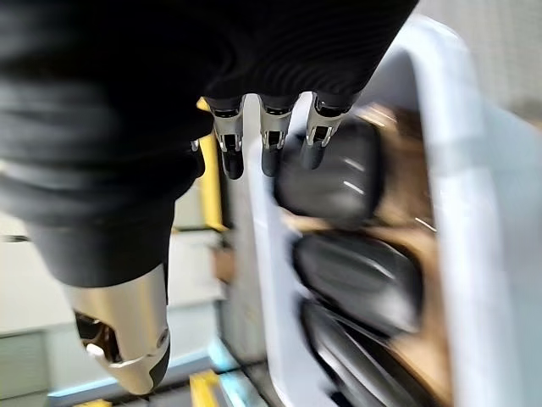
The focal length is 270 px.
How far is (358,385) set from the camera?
0.416 m

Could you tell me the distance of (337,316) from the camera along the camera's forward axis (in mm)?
438

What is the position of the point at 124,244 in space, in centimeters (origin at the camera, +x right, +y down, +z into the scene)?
(-3.0, 0.6, 6.1)

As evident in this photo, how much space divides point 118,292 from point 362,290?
38.3 centimetres

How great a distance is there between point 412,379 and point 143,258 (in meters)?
0.393

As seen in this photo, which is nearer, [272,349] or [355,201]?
[355,201]

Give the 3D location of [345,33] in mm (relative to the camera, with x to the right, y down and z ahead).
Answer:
(21, -44, 64)

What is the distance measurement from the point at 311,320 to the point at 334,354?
69 mm

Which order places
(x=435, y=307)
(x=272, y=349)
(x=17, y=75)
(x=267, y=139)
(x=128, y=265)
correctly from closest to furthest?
(x=17, y=75) → (x=128, y=265) → (x=267, y=139) → (x=435, y=307) → (x=272, y=349)

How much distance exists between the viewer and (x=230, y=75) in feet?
0.224

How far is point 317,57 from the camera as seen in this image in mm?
70

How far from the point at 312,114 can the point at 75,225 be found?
10.7cm

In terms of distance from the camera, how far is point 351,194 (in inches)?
13.53

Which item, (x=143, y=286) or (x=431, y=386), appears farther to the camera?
(x=431, y=386)

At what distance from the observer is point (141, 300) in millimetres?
72

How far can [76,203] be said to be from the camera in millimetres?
52

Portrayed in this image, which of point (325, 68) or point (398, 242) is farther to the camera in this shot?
point (398, 242)

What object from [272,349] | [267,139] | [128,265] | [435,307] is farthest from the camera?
[272,349]

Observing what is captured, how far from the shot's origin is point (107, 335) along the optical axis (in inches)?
2.87

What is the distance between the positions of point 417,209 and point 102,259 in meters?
0.331

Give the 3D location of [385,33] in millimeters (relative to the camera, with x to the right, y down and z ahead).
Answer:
(32, -46, 67)

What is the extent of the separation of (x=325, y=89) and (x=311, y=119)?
0.042m

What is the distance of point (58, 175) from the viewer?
5.0 centimetres
